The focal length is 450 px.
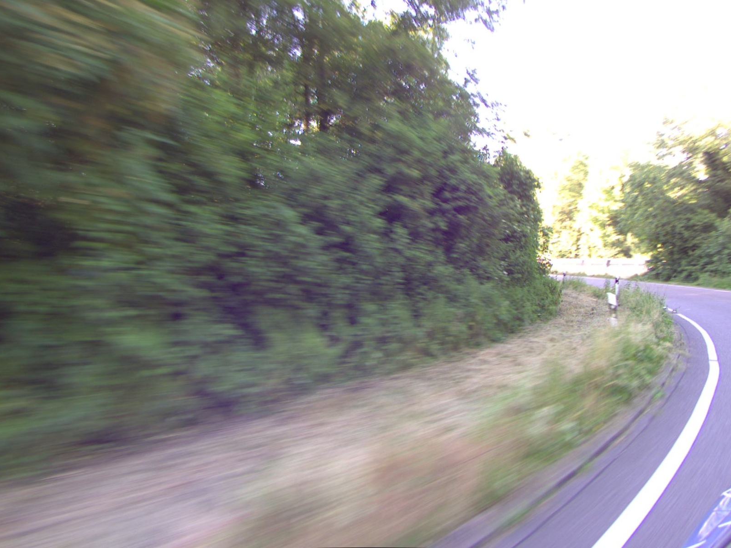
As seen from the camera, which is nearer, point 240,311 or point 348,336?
point 240,311

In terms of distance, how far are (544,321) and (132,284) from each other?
11.9 metres

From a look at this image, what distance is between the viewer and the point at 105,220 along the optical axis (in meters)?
5.09

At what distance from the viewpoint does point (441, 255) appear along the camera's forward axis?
1015 cm

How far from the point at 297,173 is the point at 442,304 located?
143 inches

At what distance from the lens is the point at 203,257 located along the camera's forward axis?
6.61 metres

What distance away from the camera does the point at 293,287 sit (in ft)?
22.3

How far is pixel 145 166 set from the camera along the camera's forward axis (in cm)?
595

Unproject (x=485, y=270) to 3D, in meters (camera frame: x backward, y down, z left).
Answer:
(-12.12, -0.08, -3.24)

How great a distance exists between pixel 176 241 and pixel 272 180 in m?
2.62

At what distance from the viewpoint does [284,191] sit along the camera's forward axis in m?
8.17

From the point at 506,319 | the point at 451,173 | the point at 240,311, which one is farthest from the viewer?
the point at 506,319

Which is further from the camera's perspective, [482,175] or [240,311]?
[482,175]

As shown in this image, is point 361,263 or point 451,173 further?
point 451,173

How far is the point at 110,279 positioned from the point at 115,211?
0.85 metres

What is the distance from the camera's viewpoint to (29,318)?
475cm

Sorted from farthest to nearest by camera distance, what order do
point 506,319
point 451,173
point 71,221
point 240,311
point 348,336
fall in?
point 506,319, point 451,173, point 348,336, point 240,311, point 71,221

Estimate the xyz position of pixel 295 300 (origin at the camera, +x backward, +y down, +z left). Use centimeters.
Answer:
(-708, 40, 108)

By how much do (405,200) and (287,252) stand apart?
13.4 feet

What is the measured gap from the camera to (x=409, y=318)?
914 cm

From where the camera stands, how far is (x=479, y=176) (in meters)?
10.9

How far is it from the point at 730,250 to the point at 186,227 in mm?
31298

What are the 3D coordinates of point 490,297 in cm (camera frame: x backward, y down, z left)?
(-1051, 51, -291)
